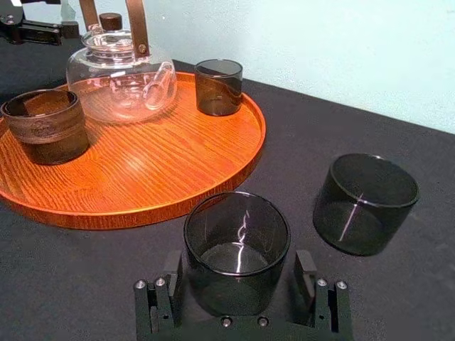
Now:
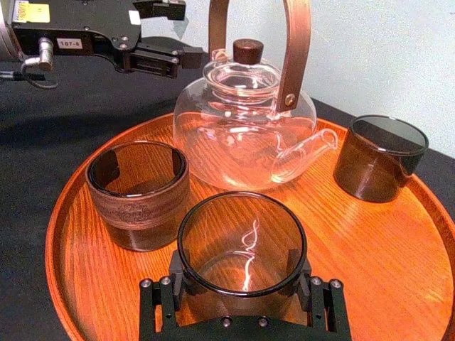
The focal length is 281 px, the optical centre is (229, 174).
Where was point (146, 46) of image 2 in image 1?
[30, 22]
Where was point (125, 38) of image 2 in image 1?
[11, 16]
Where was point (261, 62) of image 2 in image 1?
[123, 28]
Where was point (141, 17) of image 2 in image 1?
[22, 2]
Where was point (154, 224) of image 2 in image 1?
[61, 137]
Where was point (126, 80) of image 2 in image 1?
[22, 67]
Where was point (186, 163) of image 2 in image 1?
[77, 97]
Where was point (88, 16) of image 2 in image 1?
out of view
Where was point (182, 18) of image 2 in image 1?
[59, 2]
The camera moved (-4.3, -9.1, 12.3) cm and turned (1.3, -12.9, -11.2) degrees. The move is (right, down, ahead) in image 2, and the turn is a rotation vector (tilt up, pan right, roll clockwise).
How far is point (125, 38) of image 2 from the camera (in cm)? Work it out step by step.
Same point in image 1: (11, 16)
Lens distortion: small
With the camera's turn undone = (11, 16) rotated by (-1.3, 12.9, 11.2) degrees = (128, 14)
Shift in y = 14 − 38 = -24 px
Pixels from centre = 14 − 174 = -160 px
Depth = (focal length × move down − pixels from centre × move ahead) / shift = (281 × (-9.1) − (-160) × 12.3) / (-24) = (-2557.1 − (-1968)) / (-24) = -589.1 / (-24) = 24.5 cm
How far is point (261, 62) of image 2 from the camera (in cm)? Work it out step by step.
Same point in image 1: (123, 28)
Lens distortion: small
With the camera's turn undone = (123, 28) rotated by (-1.3, 12.9, 11.2) degrees = (218, 32)
Shift in x = 218 − 261 = -43 px
Pixels from centre = 218 − 229 = -11 px
Depth = (focal length × move right − pixels from centre × move ahead) / shift = (281 × (-4.3) − (-11) × 12.3) / (-43) = (-1208.3 − (-135.3)) / (-43) = -1073 / (-43) = 25.0 cm
